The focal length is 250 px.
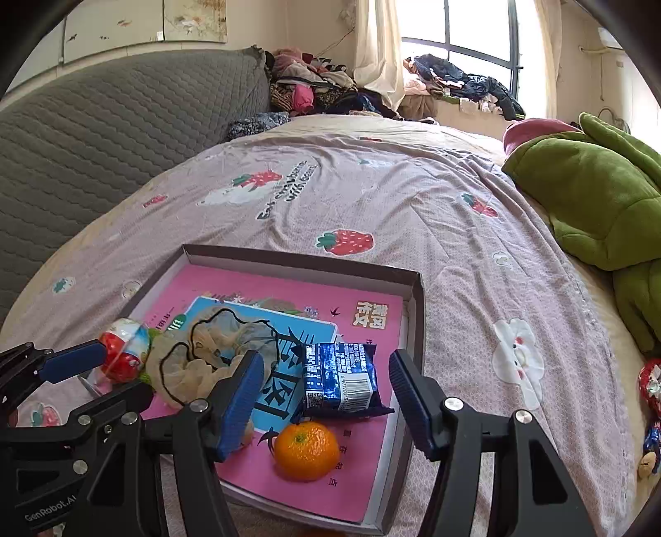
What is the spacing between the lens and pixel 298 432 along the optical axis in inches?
5.28

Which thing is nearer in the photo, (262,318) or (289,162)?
(262,318)

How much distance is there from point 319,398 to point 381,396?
0.185 ft

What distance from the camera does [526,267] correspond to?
27.3 cm

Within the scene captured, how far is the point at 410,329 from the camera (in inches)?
8.48

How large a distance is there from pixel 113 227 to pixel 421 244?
0.634 m

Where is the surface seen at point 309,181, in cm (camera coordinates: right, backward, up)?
(-3.6, -45.9, 20.7)

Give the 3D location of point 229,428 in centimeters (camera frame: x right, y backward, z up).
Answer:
(-3.3, -7.1, -4.7)

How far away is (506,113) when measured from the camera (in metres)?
1.555

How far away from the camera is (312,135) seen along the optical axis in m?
0.704

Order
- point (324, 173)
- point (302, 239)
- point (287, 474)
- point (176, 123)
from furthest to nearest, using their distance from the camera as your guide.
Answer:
point (176, 123) > point (324, 173) > point (302, 239) > point (287, 474)

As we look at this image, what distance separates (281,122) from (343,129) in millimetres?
449

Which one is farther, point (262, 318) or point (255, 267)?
point (255, 267)

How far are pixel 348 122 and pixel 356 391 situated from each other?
1290 millimetres

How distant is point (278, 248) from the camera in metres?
0.324

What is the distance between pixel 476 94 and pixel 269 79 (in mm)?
1934

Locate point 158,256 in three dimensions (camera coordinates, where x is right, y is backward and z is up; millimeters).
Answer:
(-256, -321, 50)

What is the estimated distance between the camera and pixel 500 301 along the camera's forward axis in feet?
0.775

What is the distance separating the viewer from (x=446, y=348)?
0.207 meters

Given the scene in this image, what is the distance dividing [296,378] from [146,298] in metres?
0.211

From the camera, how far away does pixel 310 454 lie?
0.124m

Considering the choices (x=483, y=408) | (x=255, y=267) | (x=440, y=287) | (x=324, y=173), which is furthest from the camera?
(x=324, y=173)

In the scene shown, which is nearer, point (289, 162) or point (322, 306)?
point (322, 306)
